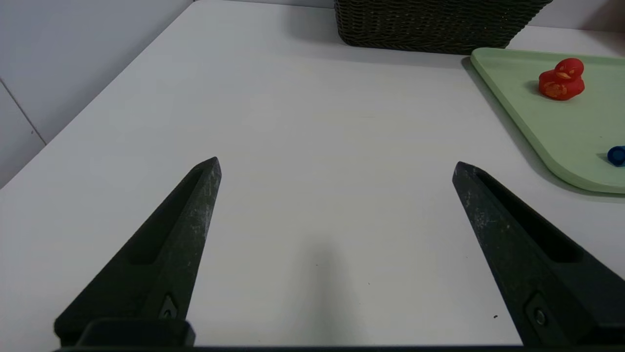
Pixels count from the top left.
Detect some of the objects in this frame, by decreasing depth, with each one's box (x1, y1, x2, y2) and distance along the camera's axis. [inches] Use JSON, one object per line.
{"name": "black wicker basket", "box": [334, 0, 552, 54], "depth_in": 16.1}
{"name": "red rubber duck", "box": [539, 58, 585, 101], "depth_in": 13.7}
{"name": "green cutting board", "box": [471, 48, 625, 194], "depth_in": 12.2}
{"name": "blue cylindrical object", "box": [607, 146, 625, 166], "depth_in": 11.0}

